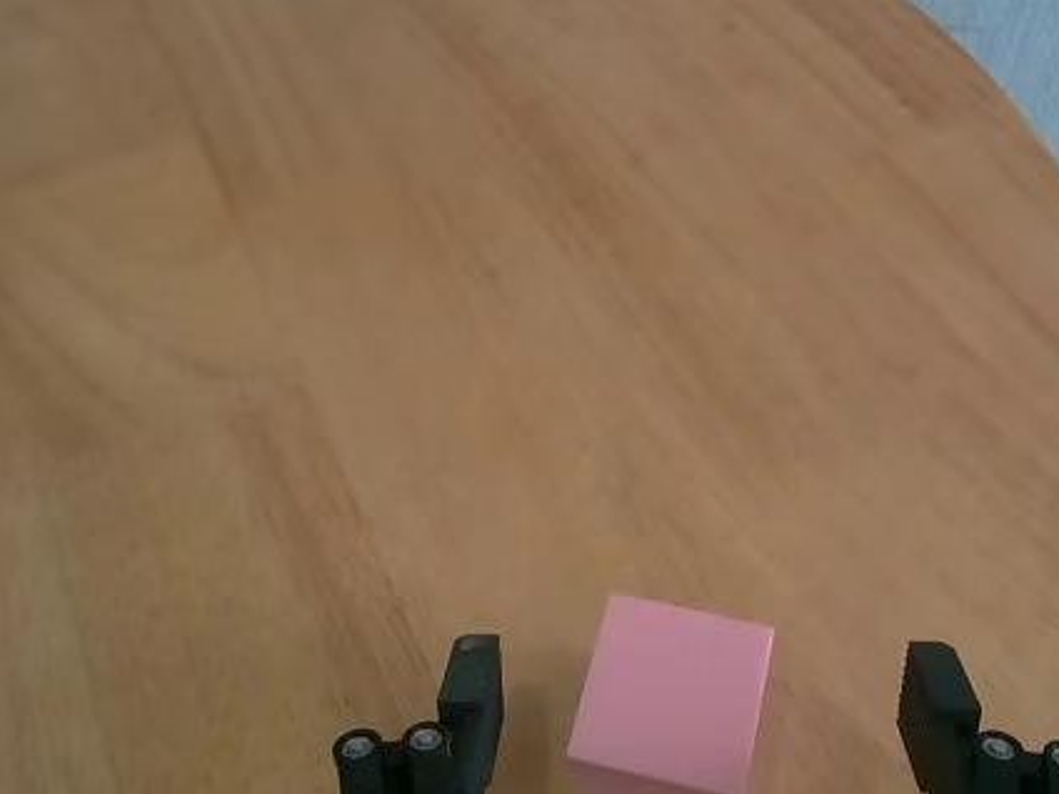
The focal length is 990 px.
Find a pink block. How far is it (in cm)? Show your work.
Pixel: (675, 710)
Edges: (581, 694), (757, 733)
Apparent span = sqrt((757 - 581)**2 + (733 - 694)**2) = 180 px
True span ~ 3.0 cm
Depth = focal length * true span / apparent span = 990 * 3.0 / 180 = 16.5 cm
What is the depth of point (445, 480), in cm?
22.7
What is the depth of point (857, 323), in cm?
25.3
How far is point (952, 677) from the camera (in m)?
0.160
